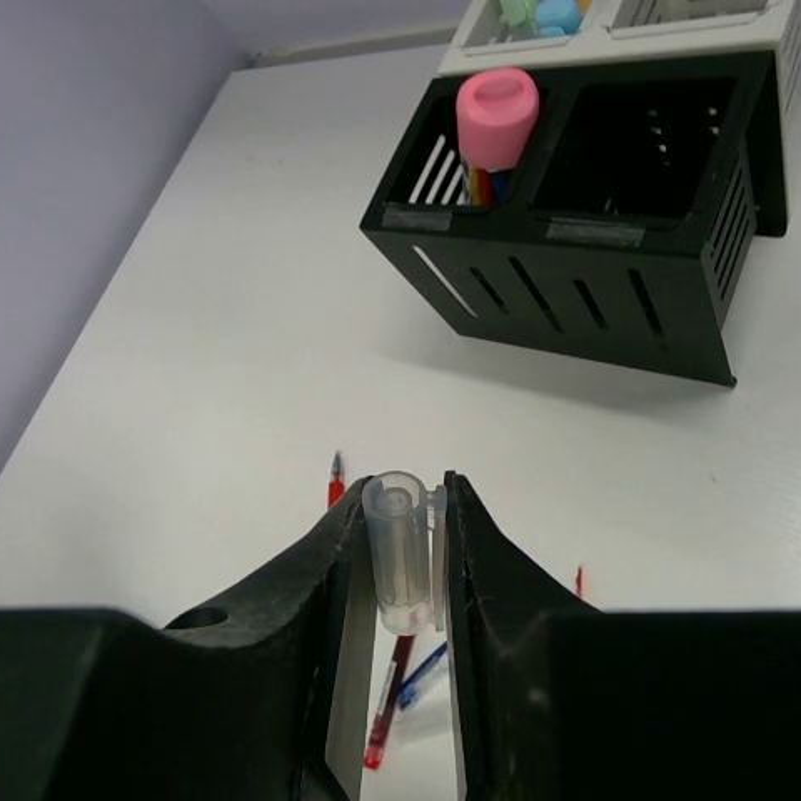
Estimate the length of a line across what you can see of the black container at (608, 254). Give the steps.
Real size ~ 22.7 cm
Opposite edges: (395, 151), (785, 225)
Apparent size = sqrt((785 - 395)**2 + (225 - 151)**2) = 397 px
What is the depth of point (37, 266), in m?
0.694
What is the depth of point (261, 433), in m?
0.522
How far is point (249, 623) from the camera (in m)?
0.071
